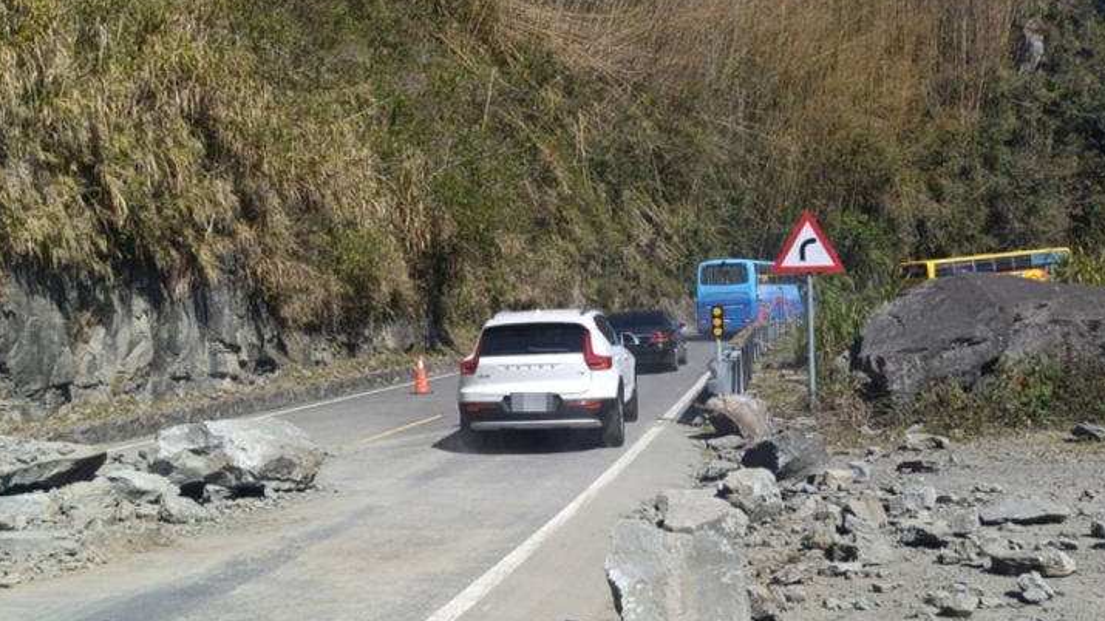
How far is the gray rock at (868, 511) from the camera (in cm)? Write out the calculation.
Opposite edges: (843, 511), (885, 511)
True span: about 32.1 cm
Apparent span = 885 - 843 = 42 px
Focal length: about 1220 px
Depth = focal length * true span / apparent span = 1220 * 32.1 / 42 = 932.4 cm
